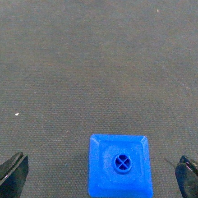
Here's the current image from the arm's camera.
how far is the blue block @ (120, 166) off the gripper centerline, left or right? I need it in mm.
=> It comes to 14 millimeters right.
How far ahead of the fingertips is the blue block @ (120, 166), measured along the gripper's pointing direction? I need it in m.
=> 0.016 meters.
